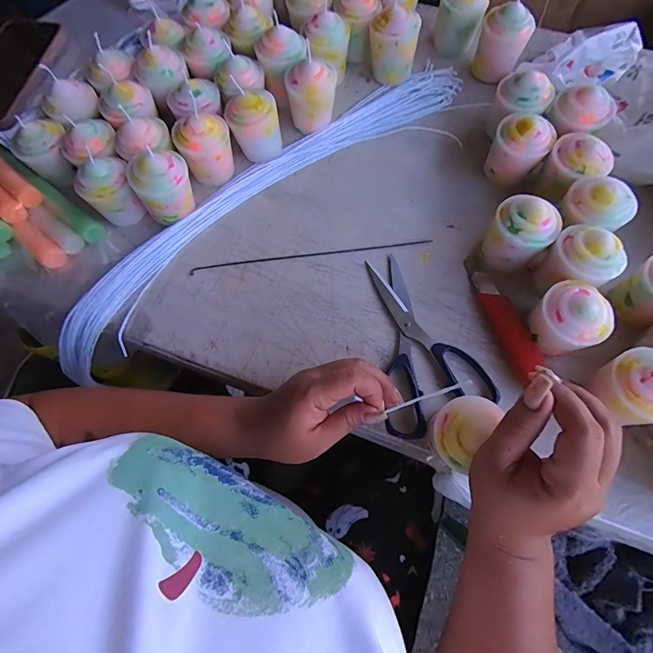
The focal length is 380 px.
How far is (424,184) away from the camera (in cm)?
43.9

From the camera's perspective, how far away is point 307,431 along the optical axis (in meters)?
0.29

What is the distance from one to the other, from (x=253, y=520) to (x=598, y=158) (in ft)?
1.45

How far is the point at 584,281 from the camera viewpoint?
1.086 feet

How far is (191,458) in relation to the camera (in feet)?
0.87

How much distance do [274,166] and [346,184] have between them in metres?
0.09

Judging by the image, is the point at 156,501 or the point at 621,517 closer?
the point at 156,501

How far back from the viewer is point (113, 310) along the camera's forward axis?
0.39 metres

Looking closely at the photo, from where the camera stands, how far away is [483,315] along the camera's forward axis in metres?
0.38

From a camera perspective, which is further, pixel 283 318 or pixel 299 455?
pixel 283 318

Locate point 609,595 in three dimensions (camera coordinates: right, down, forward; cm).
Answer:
(25.3, 24.1, 34.1)

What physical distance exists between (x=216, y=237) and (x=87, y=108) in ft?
0.67

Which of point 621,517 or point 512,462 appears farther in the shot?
point 621,517

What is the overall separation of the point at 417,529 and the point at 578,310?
1.005 feet

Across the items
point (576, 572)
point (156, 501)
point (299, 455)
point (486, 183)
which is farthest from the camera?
point (486, 183)

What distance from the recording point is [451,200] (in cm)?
43.1

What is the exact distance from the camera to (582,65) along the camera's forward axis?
0.44 m

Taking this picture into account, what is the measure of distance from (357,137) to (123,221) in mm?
290

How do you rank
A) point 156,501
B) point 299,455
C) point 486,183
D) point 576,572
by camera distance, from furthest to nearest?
1. point 486,183
2. point 576,572
3. point 299,455
4. point 156,501

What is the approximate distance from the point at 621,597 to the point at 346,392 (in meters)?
0.32

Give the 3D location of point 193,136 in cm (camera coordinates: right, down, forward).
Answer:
(-13.5, -19.4, 38.8)

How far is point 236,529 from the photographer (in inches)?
9.24

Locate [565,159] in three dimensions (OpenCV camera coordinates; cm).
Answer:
(23.8, -16.7, 37.9)
